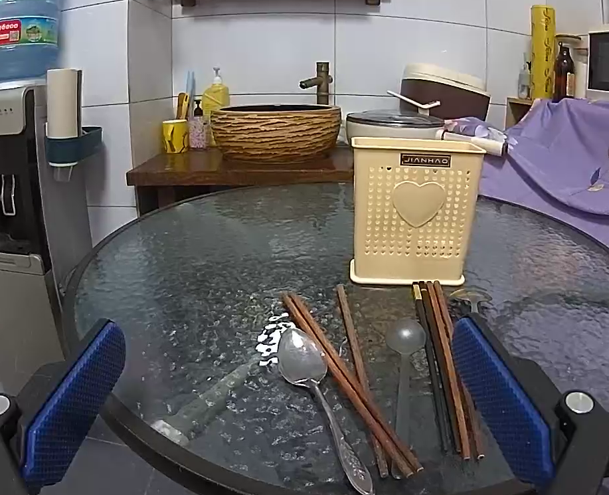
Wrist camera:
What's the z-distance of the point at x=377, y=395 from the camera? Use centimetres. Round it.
29 centimetres

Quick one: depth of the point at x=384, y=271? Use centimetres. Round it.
45 centimetres

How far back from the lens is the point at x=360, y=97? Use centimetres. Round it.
139 centimetres

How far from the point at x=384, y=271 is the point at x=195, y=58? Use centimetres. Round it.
121 centimetres

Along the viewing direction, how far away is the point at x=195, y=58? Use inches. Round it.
52 inches

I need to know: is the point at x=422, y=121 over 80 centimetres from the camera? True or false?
True

